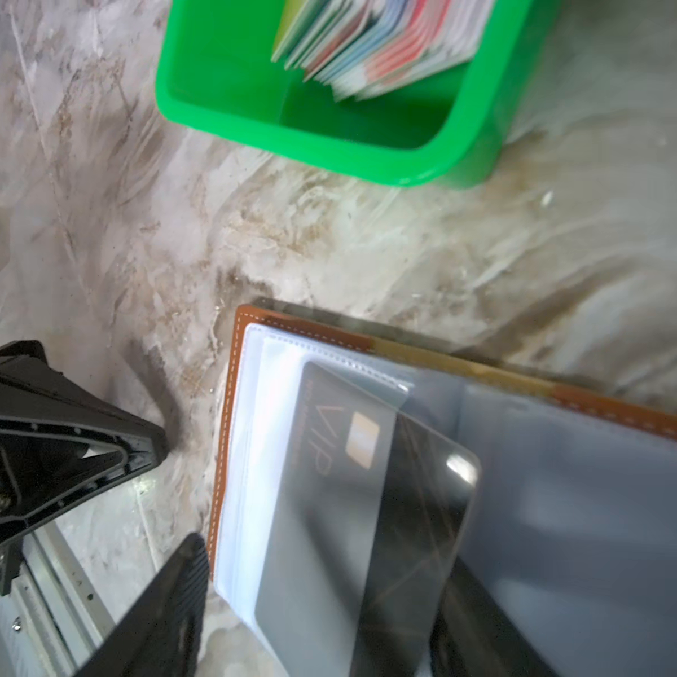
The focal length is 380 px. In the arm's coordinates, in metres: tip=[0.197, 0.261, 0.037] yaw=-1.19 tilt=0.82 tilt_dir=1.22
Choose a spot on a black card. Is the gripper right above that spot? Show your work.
Black card: at (365, 498)
Going straight down, the gripper lands at: (326, 546)
Offset right in the image ~ 0.012 m
Offset up in the image ~ 0.014 m
Image right, in the arm's axes = (cos(yaw), sin(yaw)) = (cos(-1.19), sin(-1.19)) = (0.372, -0.928)
Image up, in the arm's axes = (-sin(yaw), cos(yaw)) = (0.928, 0.372)
Move = offset right * image right + offset up * image up = 0.012 * (0.372, -0.928) + 0.014 * (0.928, 0.372) = (0.017, -0.006) m
Goal = tip + move = (0.197, 0.261) + (0.017, -0.006) = (0.214, 0.255) m
Length of the move = sqrt(0.017**2 + (-0.006)**2) = 0.018 m
Lined up (within 0.02 m)? 0.018 < 0.02, so yes
